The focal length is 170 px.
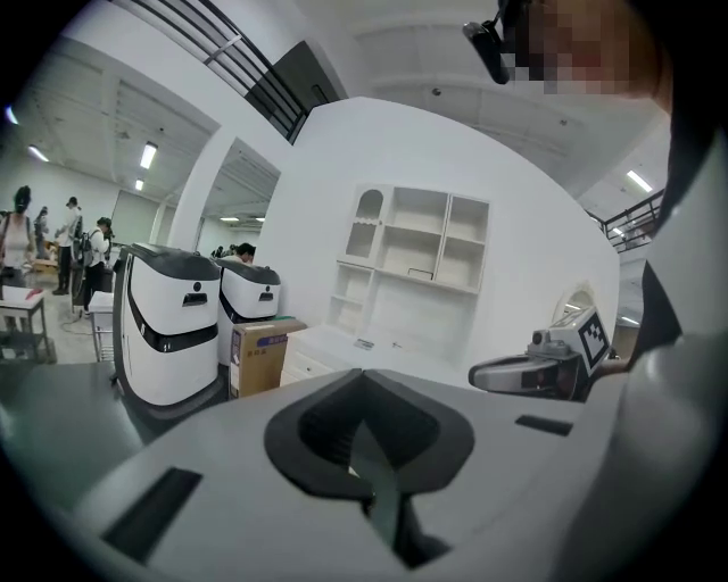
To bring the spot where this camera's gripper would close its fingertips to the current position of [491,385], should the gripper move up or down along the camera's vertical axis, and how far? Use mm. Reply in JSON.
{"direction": "down", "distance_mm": 51}

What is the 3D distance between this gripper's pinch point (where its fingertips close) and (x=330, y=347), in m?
0.88

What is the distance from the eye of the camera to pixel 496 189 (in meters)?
1.14

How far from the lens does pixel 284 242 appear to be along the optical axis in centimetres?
177.0

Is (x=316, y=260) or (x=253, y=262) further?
(x=253, y=262)

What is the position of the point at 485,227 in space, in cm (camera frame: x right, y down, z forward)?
(85.4, -42.8, 101.6)

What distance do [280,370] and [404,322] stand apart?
1.09 metres

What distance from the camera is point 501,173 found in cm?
112.2

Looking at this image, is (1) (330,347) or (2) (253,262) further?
(2) (253,262)

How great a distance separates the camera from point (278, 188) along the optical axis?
1930 millimetres

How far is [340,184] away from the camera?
5.245 ft

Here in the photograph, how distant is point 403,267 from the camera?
4.424 feet

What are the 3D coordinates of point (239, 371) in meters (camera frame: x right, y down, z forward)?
(-0.817, 0.546, 0.928)

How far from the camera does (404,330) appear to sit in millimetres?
1306

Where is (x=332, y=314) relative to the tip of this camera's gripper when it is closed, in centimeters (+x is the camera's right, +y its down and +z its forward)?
(-24.9, 14.9, 123.0)

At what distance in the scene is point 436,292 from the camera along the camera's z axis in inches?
49.46

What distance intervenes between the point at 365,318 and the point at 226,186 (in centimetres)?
408.5

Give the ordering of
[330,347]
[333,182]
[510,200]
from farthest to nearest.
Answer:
[333,182], [510,200], [330,347]

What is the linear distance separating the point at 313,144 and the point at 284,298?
200.1 centimetres

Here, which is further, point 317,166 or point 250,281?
point 317,166

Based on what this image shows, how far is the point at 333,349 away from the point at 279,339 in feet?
1.84

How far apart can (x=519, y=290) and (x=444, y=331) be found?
681 millimetres

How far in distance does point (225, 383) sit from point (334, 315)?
3.383ft

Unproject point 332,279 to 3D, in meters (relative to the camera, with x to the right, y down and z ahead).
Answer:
(-0.227, -0.074, 1.271)

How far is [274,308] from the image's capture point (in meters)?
1.51

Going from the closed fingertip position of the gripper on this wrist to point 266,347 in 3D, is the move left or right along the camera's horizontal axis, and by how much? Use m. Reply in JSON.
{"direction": "left", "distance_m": 0.697}

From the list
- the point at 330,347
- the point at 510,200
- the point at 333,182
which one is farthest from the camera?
the point at 333,182
